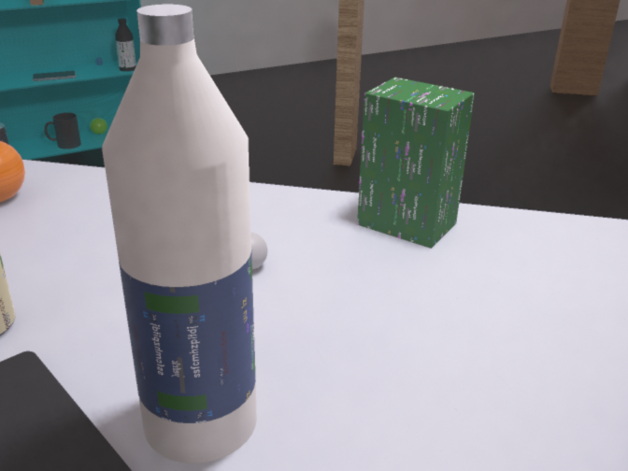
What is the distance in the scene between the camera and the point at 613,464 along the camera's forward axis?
0.503 m

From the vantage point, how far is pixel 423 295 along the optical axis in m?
0.686

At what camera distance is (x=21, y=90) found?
250.5 centimetres

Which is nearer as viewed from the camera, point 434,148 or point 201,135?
point 201,135

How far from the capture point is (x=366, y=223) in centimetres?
80.1

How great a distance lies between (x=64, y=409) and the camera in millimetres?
523

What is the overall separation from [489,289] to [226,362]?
337 millimetres

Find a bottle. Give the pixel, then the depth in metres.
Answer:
[184, 246], 0.405 metres

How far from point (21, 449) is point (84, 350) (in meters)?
0.126

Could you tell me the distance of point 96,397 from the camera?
1.811 ft

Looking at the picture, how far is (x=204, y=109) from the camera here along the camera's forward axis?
0.387 meters

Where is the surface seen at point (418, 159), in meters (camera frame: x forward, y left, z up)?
(0.727, -0.111, 0.081)

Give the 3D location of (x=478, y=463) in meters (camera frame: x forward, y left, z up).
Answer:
(0.502, -0.120, -0.167)

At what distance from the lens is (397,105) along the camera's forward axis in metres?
0.713

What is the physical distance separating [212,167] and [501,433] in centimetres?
31.1

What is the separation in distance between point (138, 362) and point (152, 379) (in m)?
0.016

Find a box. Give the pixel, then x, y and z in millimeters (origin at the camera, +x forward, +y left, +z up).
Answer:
[413,159], at (730, -106, 81)

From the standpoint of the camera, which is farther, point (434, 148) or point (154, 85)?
point (434, 148)
